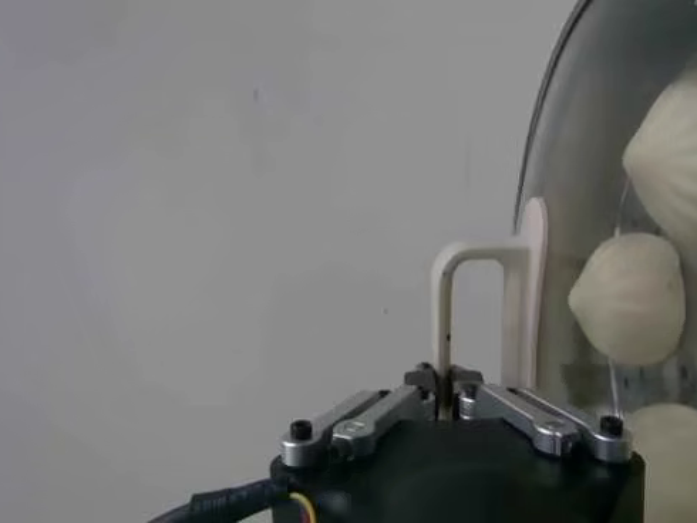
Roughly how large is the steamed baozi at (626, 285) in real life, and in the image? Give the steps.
Real size ≈ 7.3 cm
Opposite edges: (626, 235), (626, 364)
Size in pixels = 364 - 235 = 129 px
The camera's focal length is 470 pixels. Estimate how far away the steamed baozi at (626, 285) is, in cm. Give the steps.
Depth = focal length · real size / size in pixels = 470 · 7.3 / 129 = 26.6 cm
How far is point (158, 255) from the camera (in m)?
0.504
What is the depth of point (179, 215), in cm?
49.5
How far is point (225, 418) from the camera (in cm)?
54.5
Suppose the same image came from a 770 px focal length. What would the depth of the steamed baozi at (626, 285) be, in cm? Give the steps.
Depth = focal length · real size / size in pixels = 770 · 7.3 / 129 = 43.6 cm
